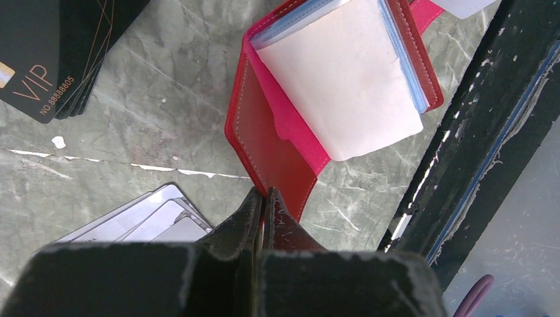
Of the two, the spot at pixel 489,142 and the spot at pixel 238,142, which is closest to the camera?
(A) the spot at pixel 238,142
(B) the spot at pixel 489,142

A

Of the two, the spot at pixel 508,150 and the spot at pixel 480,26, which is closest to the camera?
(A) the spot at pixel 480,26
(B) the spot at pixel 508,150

A

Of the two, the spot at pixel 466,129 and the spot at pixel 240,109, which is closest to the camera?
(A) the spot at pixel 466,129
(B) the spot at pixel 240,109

B

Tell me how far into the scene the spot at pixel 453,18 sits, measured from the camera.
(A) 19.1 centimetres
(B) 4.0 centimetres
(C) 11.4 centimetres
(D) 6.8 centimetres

A

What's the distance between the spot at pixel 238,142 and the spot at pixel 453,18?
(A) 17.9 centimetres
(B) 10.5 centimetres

A

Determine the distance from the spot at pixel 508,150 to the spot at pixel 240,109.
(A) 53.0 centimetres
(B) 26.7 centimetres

B

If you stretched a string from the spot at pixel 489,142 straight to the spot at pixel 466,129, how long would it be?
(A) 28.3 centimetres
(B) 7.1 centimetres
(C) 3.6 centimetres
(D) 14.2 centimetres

C

